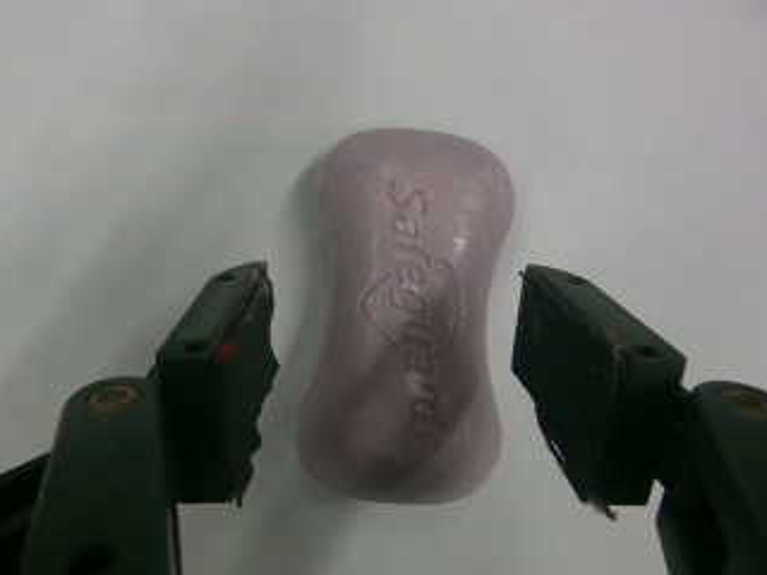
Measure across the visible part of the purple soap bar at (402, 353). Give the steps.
True size ≈ 8.8 cm
Edges: (395, 502), (414, 133)
Apparent size = √((414 - 395)² + (502 - 133)²) = 369 px
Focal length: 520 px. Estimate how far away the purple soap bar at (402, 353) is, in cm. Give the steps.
Depth = focal length · true size / apparent size = 520 · 8.8 / 369 = 12.4 cm
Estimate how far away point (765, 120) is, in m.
0.162
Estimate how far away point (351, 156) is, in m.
0.127
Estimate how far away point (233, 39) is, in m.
0.157
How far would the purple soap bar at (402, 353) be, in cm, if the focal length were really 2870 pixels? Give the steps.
Depth = focal length · true size / apparent size = 2870 · 8.8 / 369 = 68.4 cm
